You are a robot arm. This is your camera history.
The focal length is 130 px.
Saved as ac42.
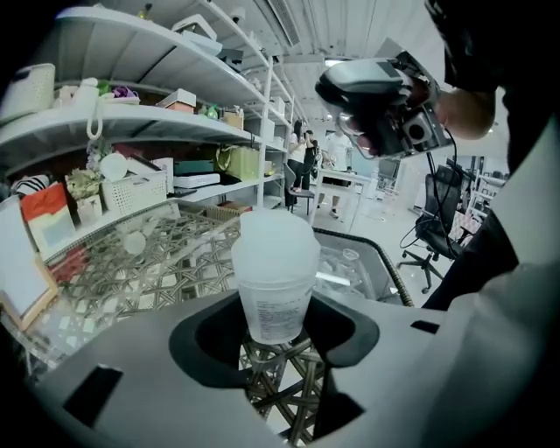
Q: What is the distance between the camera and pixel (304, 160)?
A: Looks like 2.38 m.
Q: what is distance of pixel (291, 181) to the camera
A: Roughly 1.63 m.
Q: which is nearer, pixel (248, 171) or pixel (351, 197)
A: Should be pixel (248, 171).
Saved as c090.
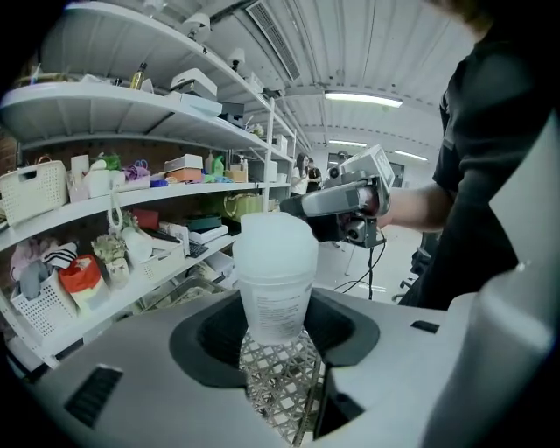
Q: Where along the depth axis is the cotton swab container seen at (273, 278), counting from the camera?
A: Estimated at 0.07 m.
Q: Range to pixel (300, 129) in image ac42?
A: Looks like 1.87 m.
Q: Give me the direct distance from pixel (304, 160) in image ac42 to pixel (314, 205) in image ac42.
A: I'd say 1.35 m.
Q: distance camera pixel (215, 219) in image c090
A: About 0.91 m from the camera.
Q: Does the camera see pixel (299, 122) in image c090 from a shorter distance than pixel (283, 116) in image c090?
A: No
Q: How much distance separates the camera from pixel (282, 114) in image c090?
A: I'd estimate 2.24 m.
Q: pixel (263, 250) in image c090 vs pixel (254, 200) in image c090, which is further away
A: Pixel (254, 200) in image c090 is further.
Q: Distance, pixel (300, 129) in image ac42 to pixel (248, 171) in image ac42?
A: Around 1.40 m, point to point.
